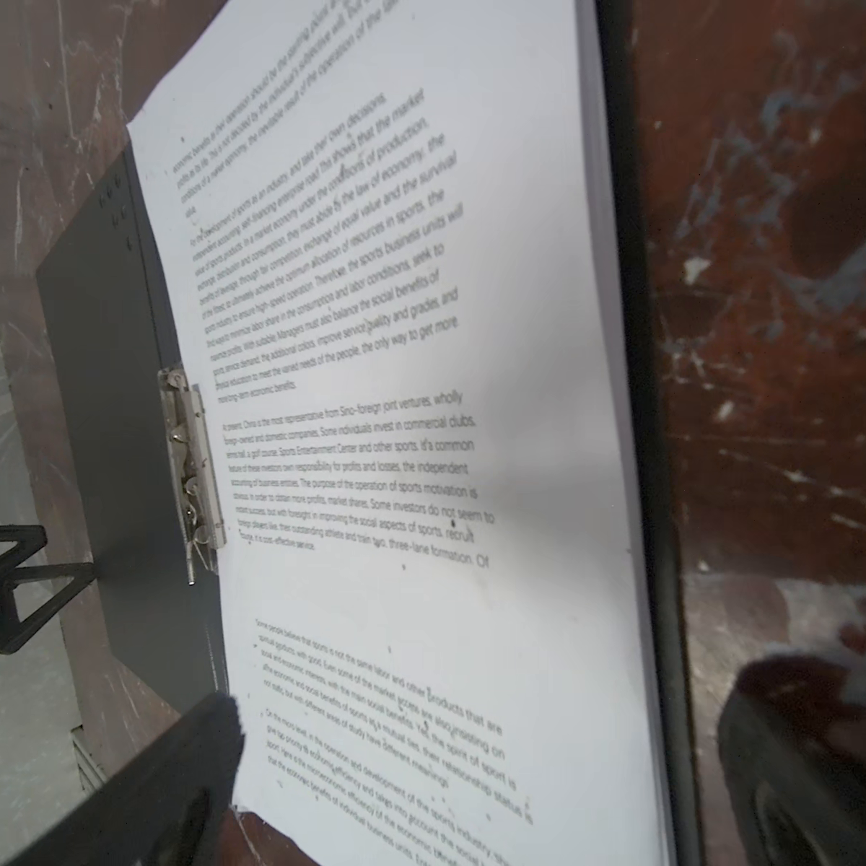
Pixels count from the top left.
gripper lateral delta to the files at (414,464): Left by 0.6 in.
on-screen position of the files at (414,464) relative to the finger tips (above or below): Above.
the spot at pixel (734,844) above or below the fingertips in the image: Below.
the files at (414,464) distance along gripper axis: 2.3 in.
